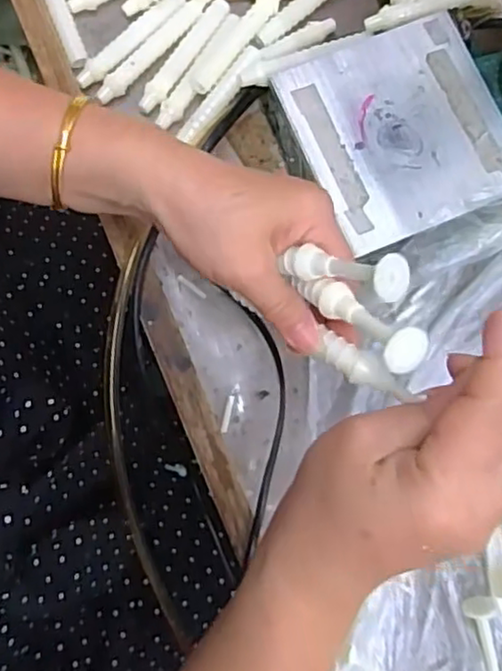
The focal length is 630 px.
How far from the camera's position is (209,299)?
408 millimetres

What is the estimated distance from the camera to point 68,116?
0.930 feet

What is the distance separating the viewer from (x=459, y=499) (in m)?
0.247

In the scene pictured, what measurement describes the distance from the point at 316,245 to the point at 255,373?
0.453 feet

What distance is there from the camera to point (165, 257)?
402 mm

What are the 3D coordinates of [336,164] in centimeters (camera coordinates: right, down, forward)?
(5.1, -10.1, 36.8)

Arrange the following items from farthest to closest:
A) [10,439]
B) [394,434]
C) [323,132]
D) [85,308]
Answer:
[85,308]
[323,132]
[10,439]
[394,434]

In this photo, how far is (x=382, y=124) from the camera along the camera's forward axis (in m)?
0.371

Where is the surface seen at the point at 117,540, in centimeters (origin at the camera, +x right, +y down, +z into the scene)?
(-8.4, 12.2, 41.4)

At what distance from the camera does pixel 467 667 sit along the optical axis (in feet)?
1.354

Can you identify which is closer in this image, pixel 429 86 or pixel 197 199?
pixel 197 199

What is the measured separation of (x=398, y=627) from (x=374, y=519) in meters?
0.189

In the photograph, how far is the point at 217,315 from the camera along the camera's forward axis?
409 mm

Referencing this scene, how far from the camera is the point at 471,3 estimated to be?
39.4 centimetres

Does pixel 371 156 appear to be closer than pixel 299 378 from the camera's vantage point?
Yes

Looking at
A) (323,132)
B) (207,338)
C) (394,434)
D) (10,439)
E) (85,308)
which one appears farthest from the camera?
(85,308)

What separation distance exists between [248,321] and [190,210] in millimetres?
143

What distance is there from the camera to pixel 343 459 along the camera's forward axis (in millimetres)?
268

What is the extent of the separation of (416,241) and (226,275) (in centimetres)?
14.5

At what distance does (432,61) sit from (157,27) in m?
0.178

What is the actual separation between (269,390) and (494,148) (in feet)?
0.650

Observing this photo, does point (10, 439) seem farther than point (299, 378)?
No

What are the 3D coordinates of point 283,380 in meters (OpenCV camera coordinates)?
(0.019, 0.026, 0.411)
